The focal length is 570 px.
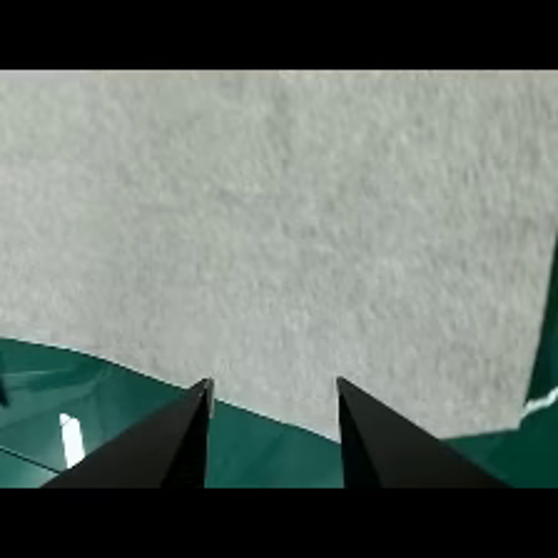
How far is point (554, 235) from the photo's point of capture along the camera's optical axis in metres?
0.243

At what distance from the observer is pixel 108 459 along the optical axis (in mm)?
115

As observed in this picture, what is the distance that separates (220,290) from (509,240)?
158 mm

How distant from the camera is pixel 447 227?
263 millimetres

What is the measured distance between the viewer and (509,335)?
261 millimetres

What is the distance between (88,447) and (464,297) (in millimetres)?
319

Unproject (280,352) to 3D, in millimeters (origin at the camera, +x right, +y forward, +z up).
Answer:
(22, 328, -24)

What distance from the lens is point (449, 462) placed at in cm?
11.1

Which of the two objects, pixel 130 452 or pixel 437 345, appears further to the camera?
pixel 437 345

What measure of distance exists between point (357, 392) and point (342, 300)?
0.495ft

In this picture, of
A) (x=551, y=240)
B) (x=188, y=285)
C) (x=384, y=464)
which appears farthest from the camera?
(x=188, y=285)

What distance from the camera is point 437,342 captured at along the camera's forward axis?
279 mm

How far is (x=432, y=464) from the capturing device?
11.0 centimetres

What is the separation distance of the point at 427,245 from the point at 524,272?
43mm

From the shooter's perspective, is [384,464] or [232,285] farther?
[232,285]

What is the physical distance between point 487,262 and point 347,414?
0.489ft

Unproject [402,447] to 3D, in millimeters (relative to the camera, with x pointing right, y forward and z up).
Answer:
(33, 118, -28)

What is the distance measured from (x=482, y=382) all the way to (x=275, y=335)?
0.112m

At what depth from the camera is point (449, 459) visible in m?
0.112

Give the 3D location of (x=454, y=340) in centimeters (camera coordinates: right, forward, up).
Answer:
(10.2, 27.4, -1.4)

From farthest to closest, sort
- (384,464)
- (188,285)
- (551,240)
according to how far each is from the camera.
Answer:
1. (188,285)
2. (551,240)
3. (384,464)

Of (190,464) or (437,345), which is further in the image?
(437,345)

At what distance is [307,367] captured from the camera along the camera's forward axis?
0.321 metres
